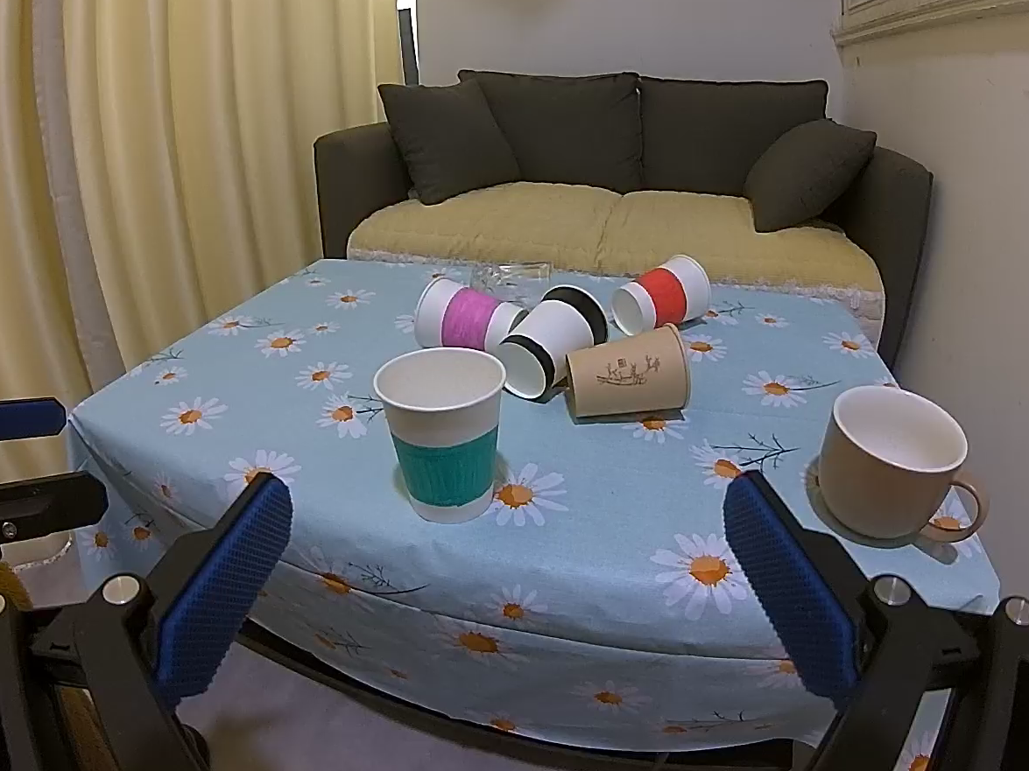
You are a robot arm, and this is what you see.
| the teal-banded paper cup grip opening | 61 mm |
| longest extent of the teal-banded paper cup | 106 mm |
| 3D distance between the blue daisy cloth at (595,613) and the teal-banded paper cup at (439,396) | 153 mm |
